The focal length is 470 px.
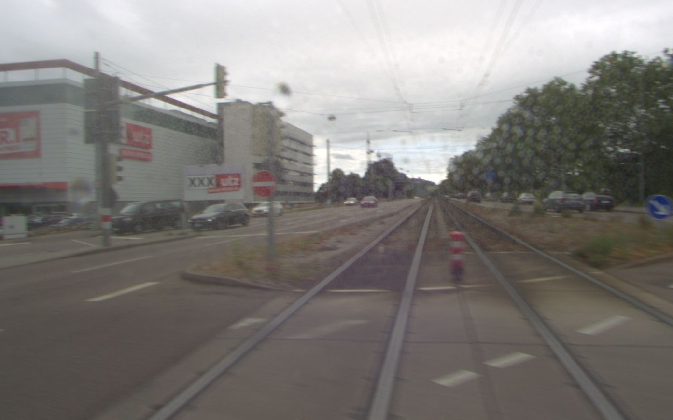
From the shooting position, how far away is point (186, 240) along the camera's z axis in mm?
19614

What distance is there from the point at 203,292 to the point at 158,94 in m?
11.9

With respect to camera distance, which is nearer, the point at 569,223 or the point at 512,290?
the point at 512,290

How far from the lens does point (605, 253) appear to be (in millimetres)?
9163

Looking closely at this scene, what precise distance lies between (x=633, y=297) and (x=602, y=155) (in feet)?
142

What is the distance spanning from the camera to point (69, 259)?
47.7 feet

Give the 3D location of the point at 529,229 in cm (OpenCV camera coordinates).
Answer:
(840, 81, 2013)

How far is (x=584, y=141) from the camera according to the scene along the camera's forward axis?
47.5m

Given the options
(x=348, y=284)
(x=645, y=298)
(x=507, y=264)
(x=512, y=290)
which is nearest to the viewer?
(x=645, y=298)

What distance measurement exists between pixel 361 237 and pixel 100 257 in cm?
878

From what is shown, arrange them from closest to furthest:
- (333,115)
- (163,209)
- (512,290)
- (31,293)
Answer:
(512,290) → (31,293) → (163,209) → (333,115)

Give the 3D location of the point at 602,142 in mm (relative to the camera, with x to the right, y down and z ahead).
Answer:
(26401, -6380, 45435)

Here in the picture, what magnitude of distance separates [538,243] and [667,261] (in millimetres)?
5007

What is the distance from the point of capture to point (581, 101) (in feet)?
150

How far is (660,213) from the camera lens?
10.8m

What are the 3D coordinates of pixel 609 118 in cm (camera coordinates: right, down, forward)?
(2522, -809, 4214)

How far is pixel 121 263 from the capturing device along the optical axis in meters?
12.4

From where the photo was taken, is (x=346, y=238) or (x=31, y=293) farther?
(x=346, y=238)

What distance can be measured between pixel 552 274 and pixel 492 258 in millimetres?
2437

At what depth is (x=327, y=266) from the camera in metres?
10.1

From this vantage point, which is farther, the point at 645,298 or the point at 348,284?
the point at 348,284

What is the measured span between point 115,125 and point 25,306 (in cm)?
1253

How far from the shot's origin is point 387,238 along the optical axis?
17498 millimetres
